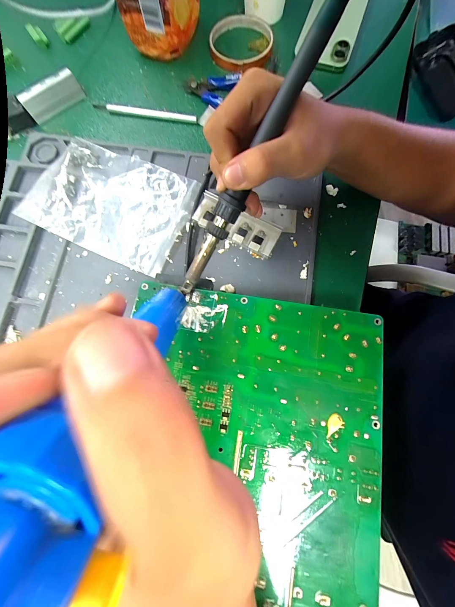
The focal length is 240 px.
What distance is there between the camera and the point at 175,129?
0.996ft

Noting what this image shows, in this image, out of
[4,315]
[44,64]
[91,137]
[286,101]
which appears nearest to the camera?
[286,101]

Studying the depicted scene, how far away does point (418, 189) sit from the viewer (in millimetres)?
240

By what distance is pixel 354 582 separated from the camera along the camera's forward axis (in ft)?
0.525

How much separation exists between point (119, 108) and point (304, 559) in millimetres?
478

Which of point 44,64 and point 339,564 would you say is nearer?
point 339,564

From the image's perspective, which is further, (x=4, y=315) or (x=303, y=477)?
(x=4, y=315)

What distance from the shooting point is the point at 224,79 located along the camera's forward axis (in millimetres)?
303

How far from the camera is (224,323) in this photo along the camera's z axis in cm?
21.1

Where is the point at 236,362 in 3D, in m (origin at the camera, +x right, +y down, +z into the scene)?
(0.008, 0.050, 0.201)

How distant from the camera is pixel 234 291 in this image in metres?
0.248

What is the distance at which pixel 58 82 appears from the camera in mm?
298

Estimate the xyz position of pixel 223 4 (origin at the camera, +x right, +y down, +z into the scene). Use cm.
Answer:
(-0.5, -47.5, 39.1)

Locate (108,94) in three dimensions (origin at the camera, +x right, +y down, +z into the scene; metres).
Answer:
(-0.154, -0.271, 0.320)

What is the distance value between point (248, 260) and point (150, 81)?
0.283 meters

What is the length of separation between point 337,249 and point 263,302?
114mm

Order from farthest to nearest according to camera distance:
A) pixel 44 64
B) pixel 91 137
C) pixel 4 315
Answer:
pixel 44 64 → pixel 91 137 → pixel 4 315

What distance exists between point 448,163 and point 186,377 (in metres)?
0.320

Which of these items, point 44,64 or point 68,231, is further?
point 44,64

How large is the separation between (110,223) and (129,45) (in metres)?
0.263

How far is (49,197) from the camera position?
269mm

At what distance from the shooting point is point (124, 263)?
26.0 cm

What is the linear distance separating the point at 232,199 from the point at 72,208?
20.0cm
